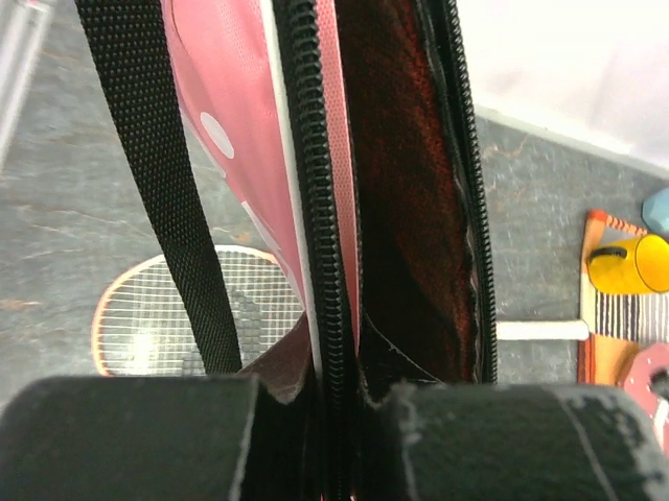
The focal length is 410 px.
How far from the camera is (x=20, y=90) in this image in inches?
17.59

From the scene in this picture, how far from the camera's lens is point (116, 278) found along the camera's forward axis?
1.463 feet

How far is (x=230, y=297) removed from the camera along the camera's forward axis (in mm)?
472

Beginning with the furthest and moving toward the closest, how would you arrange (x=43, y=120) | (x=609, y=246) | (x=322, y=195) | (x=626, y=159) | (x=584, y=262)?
(x=626, y=159) > (x=584, y=262) > (x=609, y=246) > (x=43, y=120) > (x=322, y=195)

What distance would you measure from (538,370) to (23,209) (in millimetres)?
689

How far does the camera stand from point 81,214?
0.445 metres

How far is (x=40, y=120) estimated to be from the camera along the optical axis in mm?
448

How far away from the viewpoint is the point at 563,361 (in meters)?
0.618

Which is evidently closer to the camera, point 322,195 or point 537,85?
point 322,195

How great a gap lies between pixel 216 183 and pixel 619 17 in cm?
51.3

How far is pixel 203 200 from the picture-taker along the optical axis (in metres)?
0.487

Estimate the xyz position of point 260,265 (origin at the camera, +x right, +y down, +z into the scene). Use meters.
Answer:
(-0.096, 0.017, 0.495)

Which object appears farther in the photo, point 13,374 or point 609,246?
point 609,246

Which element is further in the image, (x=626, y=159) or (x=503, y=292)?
(x=626, y=159)

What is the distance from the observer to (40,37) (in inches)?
18.17

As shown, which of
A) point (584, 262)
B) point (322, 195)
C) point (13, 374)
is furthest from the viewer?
point (584, 262)

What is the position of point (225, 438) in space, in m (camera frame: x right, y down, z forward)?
(-0.010, 0.016, 0.034)

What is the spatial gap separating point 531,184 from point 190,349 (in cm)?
55.9

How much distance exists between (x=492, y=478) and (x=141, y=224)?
1.620ft

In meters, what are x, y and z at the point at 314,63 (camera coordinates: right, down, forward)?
(-0.004, -0.031, 0.066)

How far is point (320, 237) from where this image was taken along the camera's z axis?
0.077 meters
